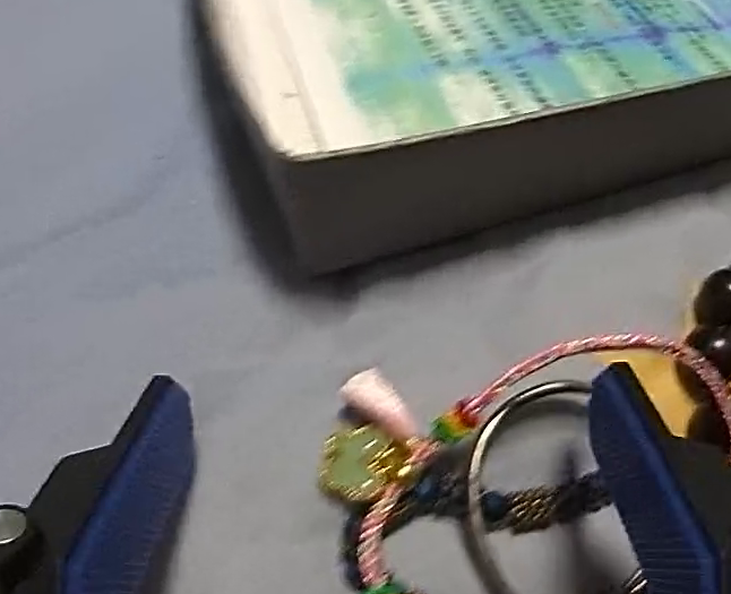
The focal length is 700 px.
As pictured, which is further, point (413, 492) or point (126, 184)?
point (126, 184)

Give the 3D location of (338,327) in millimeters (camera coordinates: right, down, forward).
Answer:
(-6, 7, 148)

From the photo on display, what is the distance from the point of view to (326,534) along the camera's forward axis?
12.6cm

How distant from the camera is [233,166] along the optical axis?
17.5cm

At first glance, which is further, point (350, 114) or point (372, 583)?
point (350, 114)

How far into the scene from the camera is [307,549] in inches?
4.89

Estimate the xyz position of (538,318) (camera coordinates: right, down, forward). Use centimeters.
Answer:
(3.7, 0.5, 14.9)

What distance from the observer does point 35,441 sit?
0.419 feet

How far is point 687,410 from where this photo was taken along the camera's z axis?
14.0 cm

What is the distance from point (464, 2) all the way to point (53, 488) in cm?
19.2

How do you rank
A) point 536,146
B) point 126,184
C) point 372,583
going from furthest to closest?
point 126,184 → point 536,146 → point 372,583

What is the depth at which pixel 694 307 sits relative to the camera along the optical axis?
15.0cm

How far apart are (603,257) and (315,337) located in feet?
0.225

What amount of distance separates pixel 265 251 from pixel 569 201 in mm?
73

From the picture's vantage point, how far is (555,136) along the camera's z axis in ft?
0.450

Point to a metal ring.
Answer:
(506, 522)

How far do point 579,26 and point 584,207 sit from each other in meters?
0.080

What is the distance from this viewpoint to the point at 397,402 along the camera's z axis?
0.132 meters
